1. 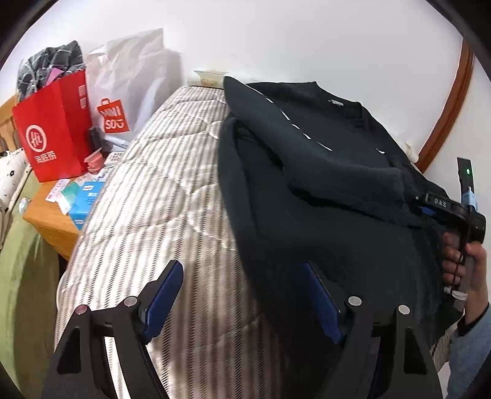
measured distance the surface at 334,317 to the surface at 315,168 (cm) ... 14.3
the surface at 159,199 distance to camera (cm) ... 16.2
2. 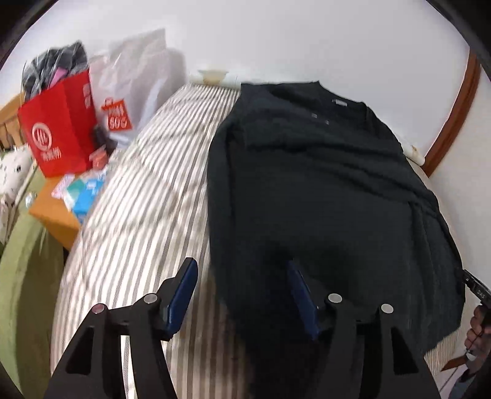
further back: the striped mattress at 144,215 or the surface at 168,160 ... surface at 168,160
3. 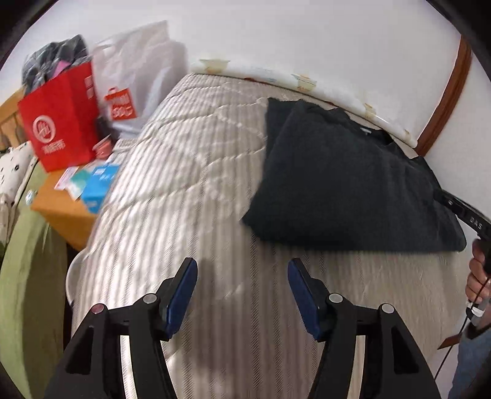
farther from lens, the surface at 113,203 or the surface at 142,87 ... surface at 142,87
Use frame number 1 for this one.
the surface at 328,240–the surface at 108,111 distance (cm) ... 49.8
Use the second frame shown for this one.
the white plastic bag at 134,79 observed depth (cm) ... 29.2
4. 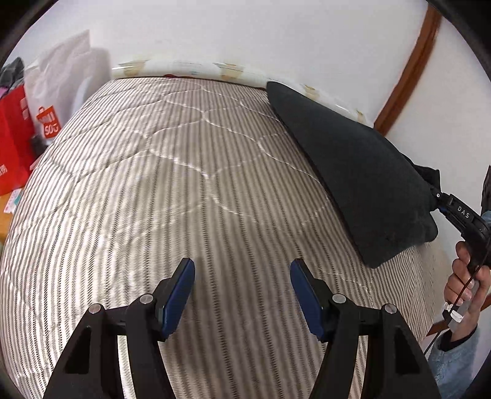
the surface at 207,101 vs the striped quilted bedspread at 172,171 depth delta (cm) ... 12.1
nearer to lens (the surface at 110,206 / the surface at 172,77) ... surface at 110,206
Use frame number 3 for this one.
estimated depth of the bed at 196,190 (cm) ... 17.4
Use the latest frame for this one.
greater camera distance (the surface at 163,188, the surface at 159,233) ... surface at 163,188
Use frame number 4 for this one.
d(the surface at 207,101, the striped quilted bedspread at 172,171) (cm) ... 20.4
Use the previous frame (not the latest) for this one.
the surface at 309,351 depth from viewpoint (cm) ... 10.8
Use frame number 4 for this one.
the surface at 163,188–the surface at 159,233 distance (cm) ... 4.6
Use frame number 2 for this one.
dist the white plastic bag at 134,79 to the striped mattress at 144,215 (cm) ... 36.2
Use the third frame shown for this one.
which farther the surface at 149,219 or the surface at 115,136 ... surface at 115,136
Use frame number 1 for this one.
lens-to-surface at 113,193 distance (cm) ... 15.3
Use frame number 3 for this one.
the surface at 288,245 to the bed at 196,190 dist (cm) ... 9.8
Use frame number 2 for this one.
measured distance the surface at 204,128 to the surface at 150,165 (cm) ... 11.1
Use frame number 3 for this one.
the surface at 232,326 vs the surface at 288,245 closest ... surface at 232,326
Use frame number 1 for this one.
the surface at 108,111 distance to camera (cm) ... 30.9
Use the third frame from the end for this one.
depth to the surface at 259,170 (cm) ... 21.7
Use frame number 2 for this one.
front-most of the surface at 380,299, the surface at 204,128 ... surface at 380,299
